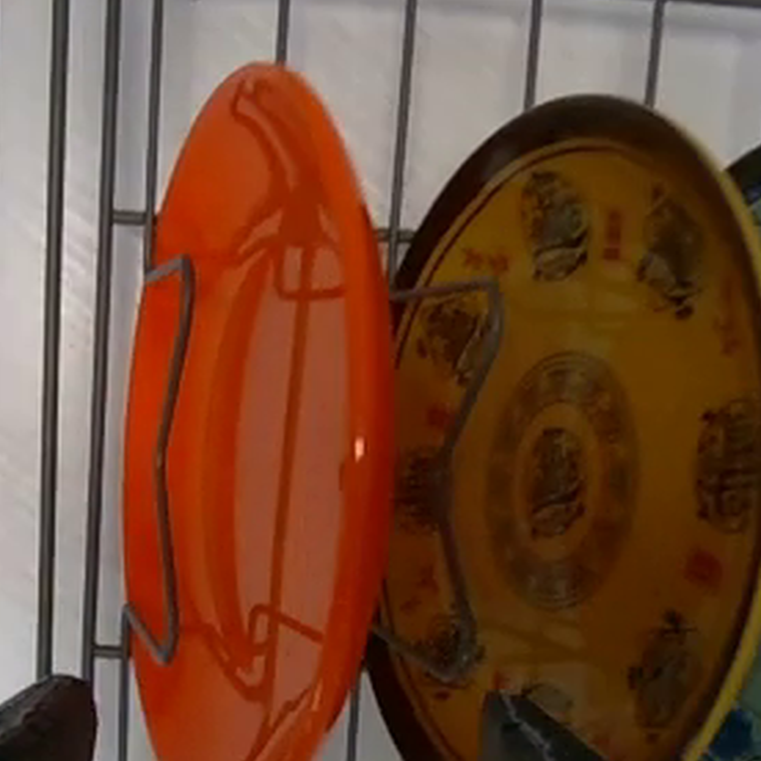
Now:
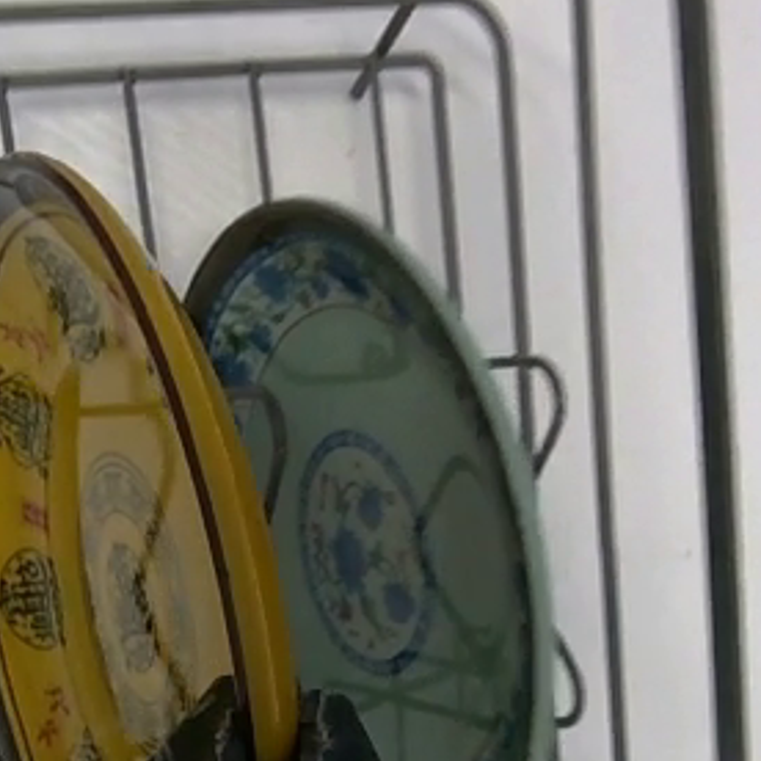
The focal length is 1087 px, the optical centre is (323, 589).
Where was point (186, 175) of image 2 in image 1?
[693, 110]
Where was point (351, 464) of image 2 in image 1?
out of view
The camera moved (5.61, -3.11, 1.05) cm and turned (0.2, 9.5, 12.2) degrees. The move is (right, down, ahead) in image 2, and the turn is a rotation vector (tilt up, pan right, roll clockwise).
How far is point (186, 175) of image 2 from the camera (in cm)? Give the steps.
Match in image 1: (693, 110)
Lens distortion: small
Without the rotation = (693, 110) rotated by (-0.2, -9.5, -12.2) degrees = (398, 84)
Shift in x = 398 - 186 = 212 px
Pixels from centre = 398 - 323 = 75 px
Depth = (focal length * move right - pixels from centre * move ahead) / shift = (1087 * 5.61 - 75 * 1.05) / 212 = (6098.07 - 78.75) / 212 = 6019.32 / 212 = 28.4 cm
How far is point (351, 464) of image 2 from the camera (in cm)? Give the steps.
Match in image 1: out of view, so can't triangulate
Estimated depth ~ 19.8 cm
